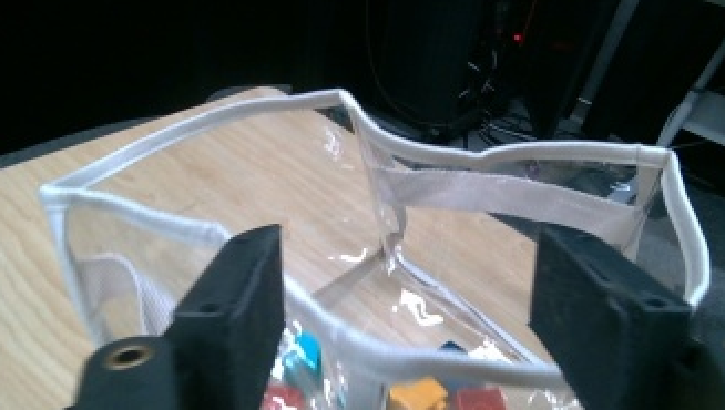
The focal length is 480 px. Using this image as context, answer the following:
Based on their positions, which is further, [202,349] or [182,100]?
[182,100]

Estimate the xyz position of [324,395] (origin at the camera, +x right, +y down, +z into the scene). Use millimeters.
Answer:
(-25, 131, 325)

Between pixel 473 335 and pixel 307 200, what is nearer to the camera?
pixel 473 335

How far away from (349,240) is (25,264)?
0.877 feet

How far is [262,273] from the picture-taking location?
83 millimetres

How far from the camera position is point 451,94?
5.360 ft

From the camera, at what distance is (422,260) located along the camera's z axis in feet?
1.45

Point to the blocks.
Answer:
[433, 408]

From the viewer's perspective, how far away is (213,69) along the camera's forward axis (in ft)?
5.18

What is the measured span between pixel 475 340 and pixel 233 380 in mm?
338

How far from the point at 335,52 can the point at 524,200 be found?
1495 millimetres

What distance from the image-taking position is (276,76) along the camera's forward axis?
1.75 m

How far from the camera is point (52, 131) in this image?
1.37 m

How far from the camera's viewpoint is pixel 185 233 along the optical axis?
187 millimetres

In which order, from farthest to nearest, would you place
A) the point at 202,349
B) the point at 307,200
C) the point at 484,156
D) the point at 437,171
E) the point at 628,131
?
1. the point at 628,131
2. the point at 307,200
3. the point at 437,171
4. the point at 484,156
5. the point at 202,349

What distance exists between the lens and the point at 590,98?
6.588 feet

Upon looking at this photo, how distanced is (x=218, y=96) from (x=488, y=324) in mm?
1438

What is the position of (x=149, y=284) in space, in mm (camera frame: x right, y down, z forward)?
(-96, 36, 218)
